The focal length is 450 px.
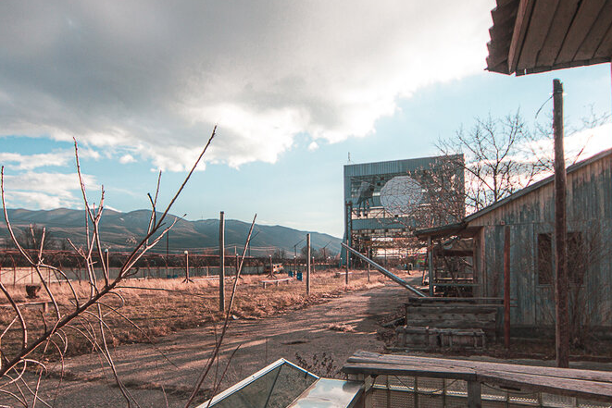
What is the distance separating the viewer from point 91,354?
8771 millimetres

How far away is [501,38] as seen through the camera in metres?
2.82

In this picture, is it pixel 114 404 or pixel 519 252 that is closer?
pixel 114 404

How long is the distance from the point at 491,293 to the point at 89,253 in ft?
37.8

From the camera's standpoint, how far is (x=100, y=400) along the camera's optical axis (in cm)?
587

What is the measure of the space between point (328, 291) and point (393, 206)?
6788 mm

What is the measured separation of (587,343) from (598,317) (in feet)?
2.02

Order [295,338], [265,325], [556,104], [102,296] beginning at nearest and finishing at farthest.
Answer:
[102,296] → [556,104] → [295,338] → [265,325]

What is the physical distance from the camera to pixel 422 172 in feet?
85.7

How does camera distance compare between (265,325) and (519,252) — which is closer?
(519,252)

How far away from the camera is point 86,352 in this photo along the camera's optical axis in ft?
29.5

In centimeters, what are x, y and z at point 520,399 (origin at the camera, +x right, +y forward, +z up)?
(179, 356, -165)

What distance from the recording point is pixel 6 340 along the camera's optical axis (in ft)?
29.4

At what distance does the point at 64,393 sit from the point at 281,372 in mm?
4239

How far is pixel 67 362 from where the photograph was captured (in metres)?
8.10

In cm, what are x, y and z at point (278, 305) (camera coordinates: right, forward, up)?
(-112, 1733, -415)

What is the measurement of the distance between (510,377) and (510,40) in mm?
2270

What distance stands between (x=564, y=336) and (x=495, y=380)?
4.21 meters

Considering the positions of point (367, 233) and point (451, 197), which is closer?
point (451, 197)

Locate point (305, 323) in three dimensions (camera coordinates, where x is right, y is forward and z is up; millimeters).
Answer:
(-39, 13518, -3797)

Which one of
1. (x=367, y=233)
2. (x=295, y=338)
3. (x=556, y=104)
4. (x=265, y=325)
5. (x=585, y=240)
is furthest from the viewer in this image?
(x=367, y=233)

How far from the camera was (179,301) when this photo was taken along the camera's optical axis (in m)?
18.2

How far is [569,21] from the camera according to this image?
2.42 meters
